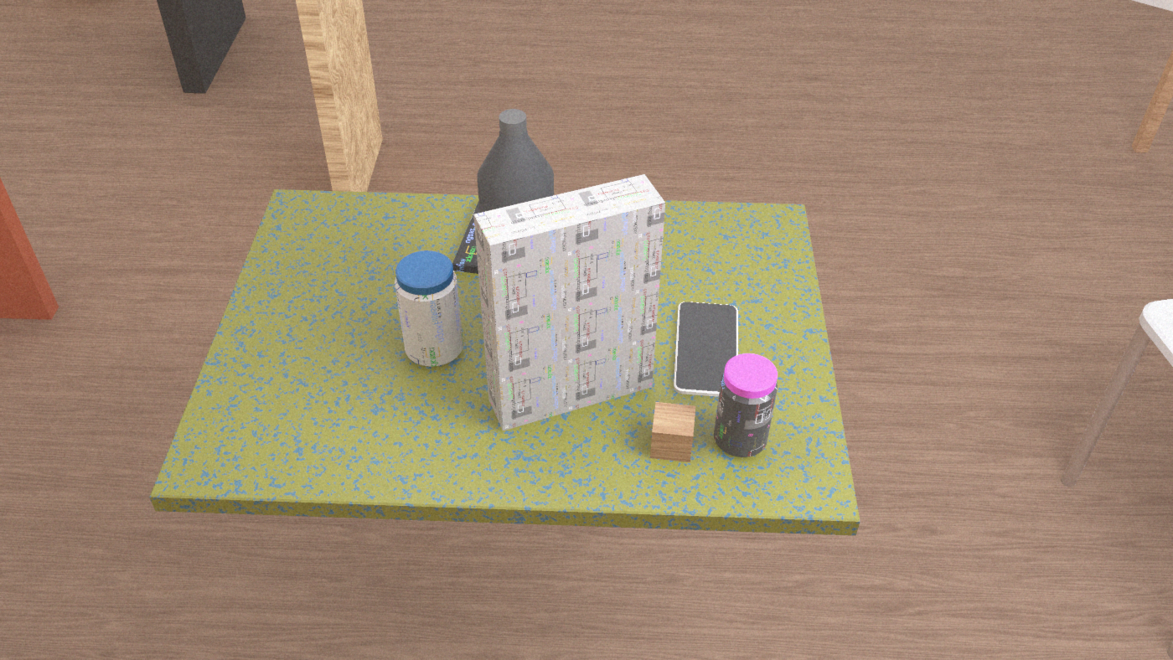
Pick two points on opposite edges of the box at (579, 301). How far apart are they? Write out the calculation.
Actual span ≈ 20.0 cm
Edge pixels: (482, 310), (658, 295)
Span in pixels = √((658 - 482)² + (310 - 295)²) = 177 px
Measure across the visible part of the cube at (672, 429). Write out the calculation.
Actual span ≈ 6.4 cm
Edge pixels: (669, 460), (675, 404)
Span in pixels = √((675 - 669)² + (460 - 404)²) = 56 px
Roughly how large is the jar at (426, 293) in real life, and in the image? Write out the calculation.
Actual span ≈ 14.3 cm
Edge pixels: (421, 251), (436, 365)
Span in pixels = √((436 - 421)² + (365 - 251)²) = 115 px
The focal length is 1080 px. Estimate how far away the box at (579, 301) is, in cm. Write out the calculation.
Depth = focal length × actual span / span in pixels = 1080 × 20.0 / 177 = 122.0 cm
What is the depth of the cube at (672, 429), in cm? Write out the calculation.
Depth = focal length × actual span / span in pixels = 1080 × 6.4 / 56 = 123.4 cm
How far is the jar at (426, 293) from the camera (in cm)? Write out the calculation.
Depth = focal length × actual span / span in pixels = 1080 × 14.3 / 115 = 134.3 cm
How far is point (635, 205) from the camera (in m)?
1.12
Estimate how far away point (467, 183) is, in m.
2.83
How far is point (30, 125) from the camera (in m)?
3.01
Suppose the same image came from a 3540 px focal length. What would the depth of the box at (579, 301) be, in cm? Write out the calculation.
Depth = focal length × actual span / span in pixels = 3540 × 20.0 / 177 = 400.0 cm
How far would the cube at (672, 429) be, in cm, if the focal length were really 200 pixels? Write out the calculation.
Depth = focal length × actual span / span in pixels = 200 × 6.4 / 56 = 22.9 cm
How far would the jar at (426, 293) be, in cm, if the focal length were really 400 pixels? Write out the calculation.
Depth = focal length × actual span / span in pixels = 400 × 14.3 / 115 = 49.7 cm
